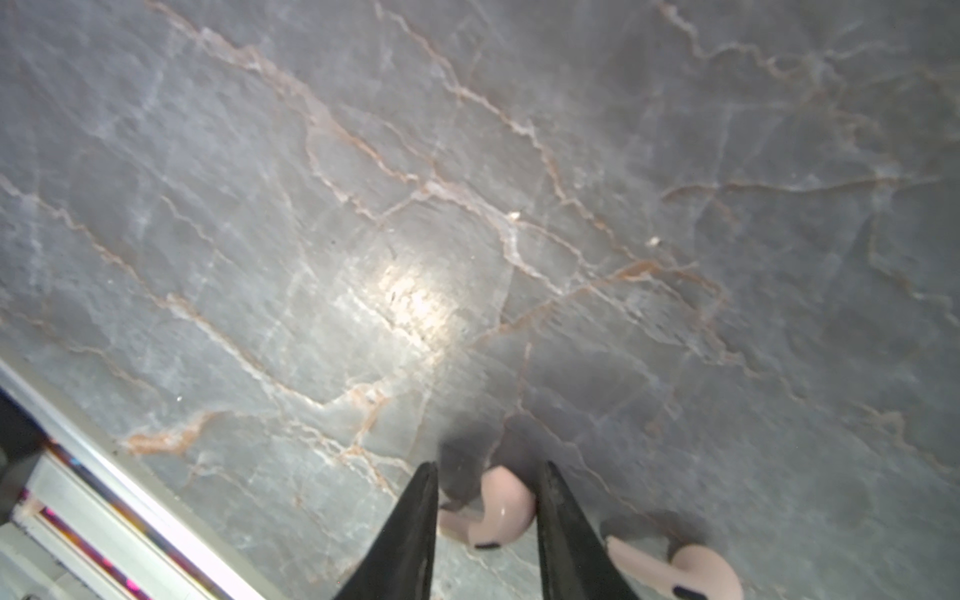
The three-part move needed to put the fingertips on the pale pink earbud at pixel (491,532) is 0.1 inches right, 0.3 inches down and 0.3 inches back.
